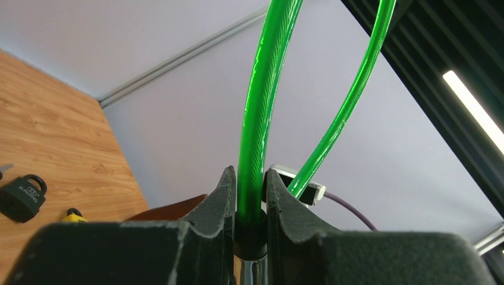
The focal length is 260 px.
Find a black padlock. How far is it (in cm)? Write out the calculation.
Pixel: (21, 198)
Edge pixels: (23, 176), (23, 222)
Apparent span = 222 − 176 = 46 px
Physical span ≈ 7.0 cm
Depth = focal length × physical span / apparent span = 260 × 7.0 / 46 = 39.6 cm
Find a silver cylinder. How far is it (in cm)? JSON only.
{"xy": [251, 269], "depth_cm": 11.2}
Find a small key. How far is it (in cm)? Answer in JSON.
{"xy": [6, 166], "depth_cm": 39.8}
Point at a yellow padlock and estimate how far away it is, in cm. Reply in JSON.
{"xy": [72, 214], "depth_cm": 45.6}
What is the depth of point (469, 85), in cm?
211.4
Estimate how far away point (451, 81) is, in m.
2.190
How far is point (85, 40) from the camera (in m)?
0.658
